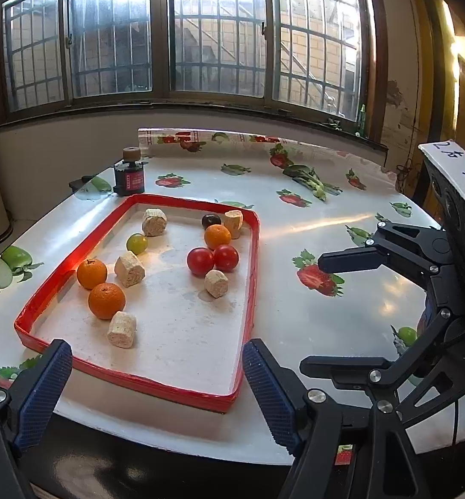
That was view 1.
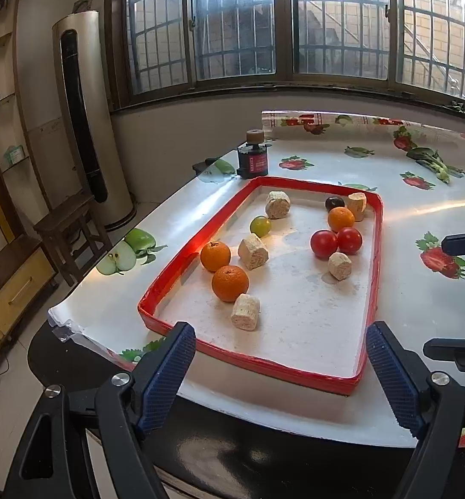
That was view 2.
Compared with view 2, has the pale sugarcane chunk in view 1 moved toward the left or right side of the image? left
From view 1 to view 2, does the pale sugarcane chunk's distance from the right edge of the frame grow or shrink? shrink
